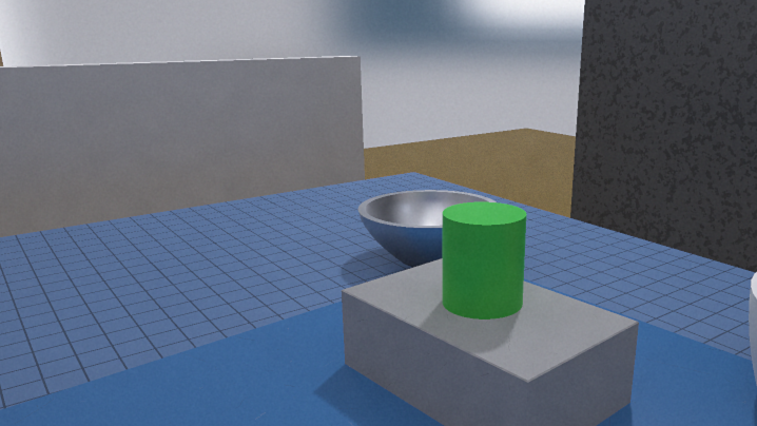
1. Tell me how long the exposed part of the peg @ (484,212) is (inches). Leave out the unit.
1.6
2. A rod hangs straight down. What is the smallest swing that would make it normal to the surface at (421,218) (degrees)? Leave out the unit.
52
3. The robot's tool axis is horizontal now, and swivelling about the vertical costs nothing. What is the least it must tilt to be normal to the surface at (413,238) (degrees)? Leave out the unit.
26
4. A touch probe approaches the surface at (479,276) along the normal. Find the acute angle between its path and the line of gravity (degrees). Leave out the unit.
90
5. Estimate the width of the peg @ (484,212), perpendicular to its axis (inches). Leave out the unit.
1.4
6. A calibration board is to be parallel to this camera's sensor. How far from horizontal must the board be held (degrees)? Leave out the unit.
74
